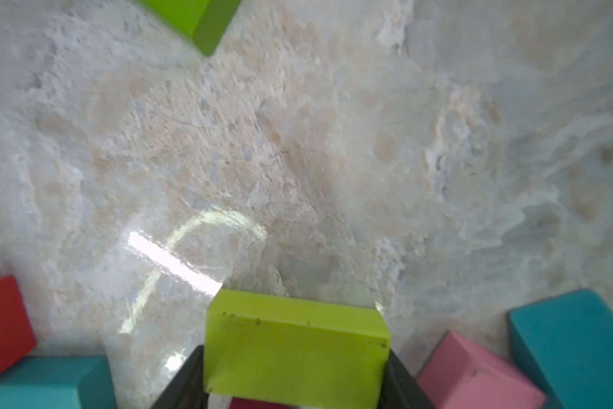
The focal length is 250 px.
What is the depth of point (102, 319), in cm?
10.1
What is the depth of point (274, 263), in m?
0.095
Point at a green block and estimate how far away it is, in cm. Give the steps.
Position in the image: (291, 351)
Edge pixels: (205, 339), (385, 364)
Size in pixels = √((385 − 205)² + (364 − 339)²) = 182 px
Physical size ≈ 5.8 cm
Depth = focal length × physical size / size in pixels = 250 × 5.8 / 182 = 8.0 cm
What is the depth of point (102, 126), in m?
0.087
